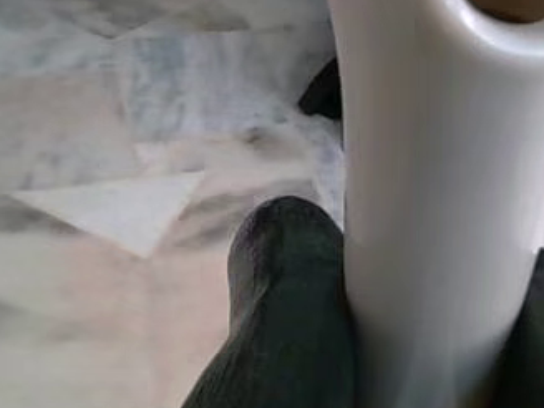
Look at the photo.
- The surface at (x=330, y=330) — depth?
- about 6.9 centimeters
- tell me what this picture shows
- a close-up looking down past a smooth, pale rounded object and a dark rounded shape, with a patterned marble-look floor behind them.
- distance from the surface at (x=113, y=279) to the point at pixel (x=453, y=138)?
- about 95.4 centimeters
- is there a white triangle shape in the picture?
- yes, there's a white triangle in the floor pattern on the left.
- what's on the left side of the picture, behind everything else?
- it's a marble-look floor with grey, white and pinkish patches.
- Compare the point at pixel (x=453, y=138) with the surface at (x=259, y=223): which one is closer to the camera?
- the point at pixel (x=453, y=138)
